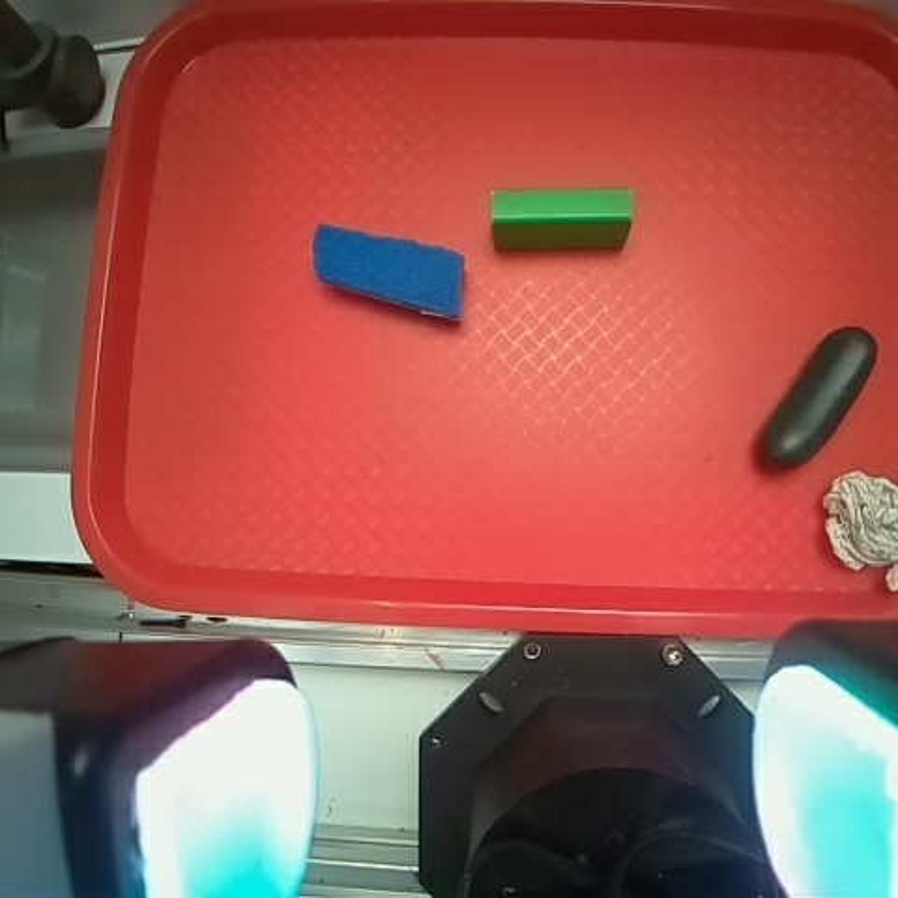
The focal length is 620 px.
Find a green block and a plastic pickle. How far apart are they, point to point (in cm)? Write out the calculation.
Green block: at (562, 219), depth ~ 26.5 cm
Plastic pickle: at (818, 397), depth ~ 26.2 cm
Difference across the image ~ 13.5 cm
Depth difference = 26.5 - 26.2 = 0.3 cm
Distance = sqrt(difference across the image**2 + depth difference**2) = sqrt(13.5**2 + 0.3**2) = 13.5 cm
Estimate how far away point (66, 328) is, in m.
0.290
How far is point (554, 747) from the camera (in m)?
0.204
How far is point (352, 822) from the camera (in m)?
0.271
